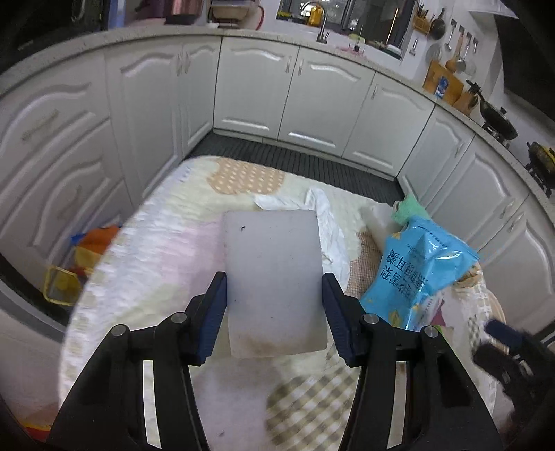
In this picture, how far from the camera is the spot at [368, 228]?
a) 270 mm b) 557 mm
a
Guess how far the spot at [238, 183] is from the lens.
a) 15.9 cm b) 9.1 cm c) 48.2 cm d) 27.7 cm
d
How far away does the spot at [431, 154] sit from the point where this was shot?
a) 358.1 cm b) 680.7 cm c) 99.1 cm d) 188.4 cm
c
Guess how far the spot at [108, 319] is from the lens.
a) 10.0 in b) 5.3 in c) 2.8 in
b
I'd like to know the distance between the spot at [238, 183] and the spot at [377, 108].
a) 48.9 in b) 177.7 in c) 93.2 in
a
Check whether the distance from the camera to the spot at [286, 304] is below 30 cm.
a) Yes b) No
a
